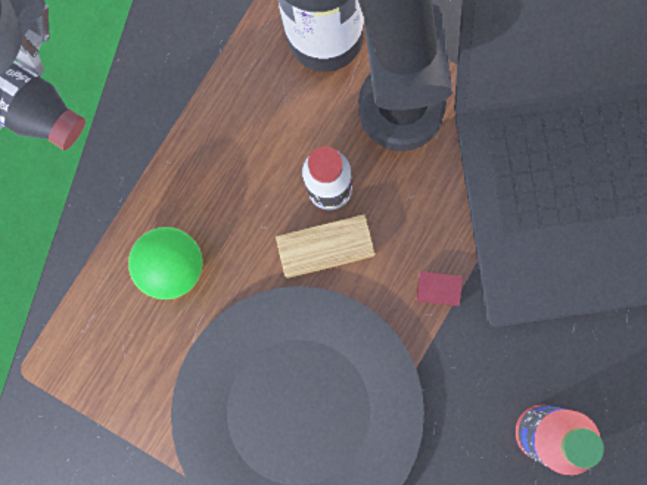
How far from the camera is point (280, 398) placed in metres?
0.840

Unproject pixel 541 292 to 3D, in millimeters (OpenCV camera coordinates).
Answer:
(208, 48, 833)

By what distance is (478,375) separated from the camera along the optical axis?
838 mm

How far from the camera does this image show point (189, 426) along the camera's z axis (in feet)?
2.730

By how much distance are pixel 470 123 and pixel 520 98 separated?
0.176ft

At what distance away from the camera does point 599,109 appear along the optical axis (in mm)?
855

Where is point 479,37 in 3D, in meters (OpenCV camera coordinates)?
(0.135, -0.177, 0.760)

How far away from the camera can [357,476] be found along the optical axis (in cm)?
82.2

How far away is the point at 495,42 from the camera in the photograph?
768mm

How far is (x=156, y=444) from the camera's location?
2.769 feet

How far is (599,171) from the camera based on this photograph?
846mm

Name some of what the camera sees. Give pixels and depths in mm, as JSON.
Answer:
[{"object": "block", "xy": [324, 246], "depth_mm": 838}, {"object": "bottle", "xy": [559, 438], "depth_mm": 692}, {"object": "laptop", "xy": [635, 118], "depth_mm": 852}]
